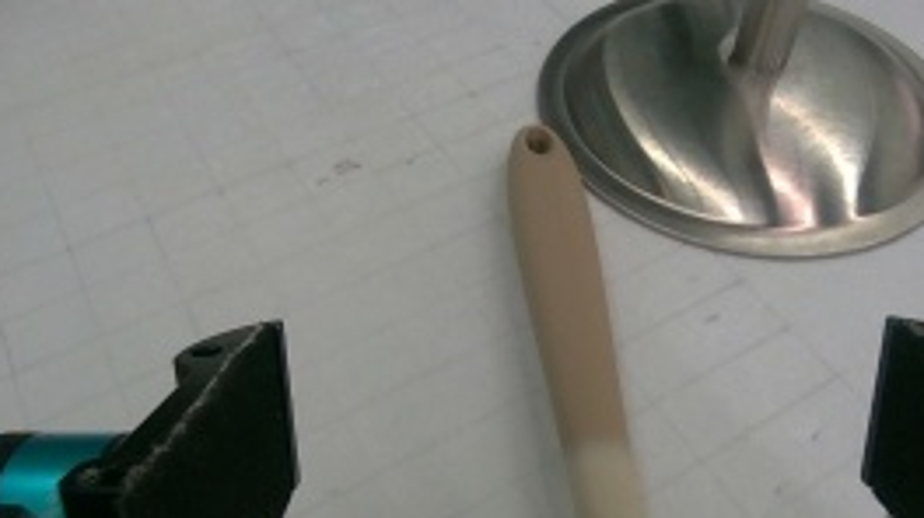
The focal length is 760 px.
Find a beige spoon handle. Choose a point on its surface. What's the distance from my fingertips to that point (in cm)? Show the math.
Where the fingertips would meet: pixel (560, 379), depth ≈ 11.2 cm
Beige spoon handle: pixel (547, 222), depth ≈ 21.6 cm
Ahead = object depth − fingertip depth = 21.6 − 11.2 = 10.4 cm
Right of the fingertips ≈ 0.5 cm
Down from the fingertips ≈ -3.8 cm
Straight-line distance = √(ahead² + right² + down²) = √(10.4² + 0.5² + (-3.8)²) = 11.1 cm
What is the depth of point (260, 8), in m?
0.306
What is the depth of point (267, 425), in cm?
9.0
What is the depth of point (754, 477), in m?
0.184
